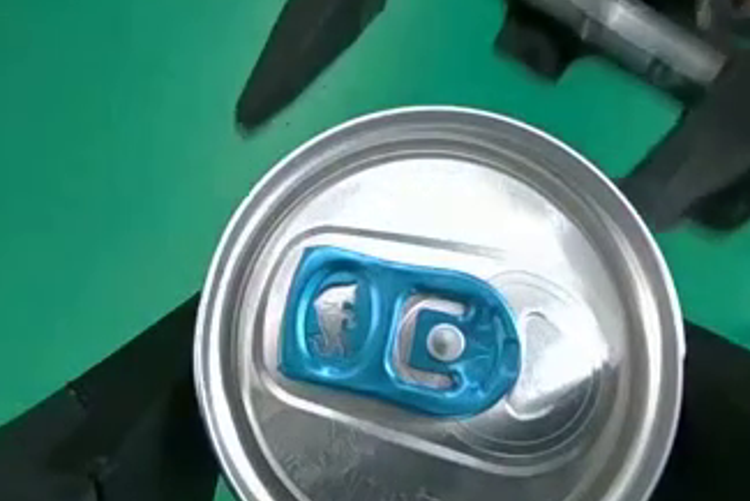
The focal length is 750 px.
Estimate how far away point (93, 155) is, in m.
0.39
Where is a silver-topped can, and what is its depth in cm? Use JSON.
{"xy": [439, 328], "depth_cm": 8.0}
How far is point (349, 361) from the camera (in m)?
0.08
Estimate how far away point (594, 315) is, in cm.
8.3
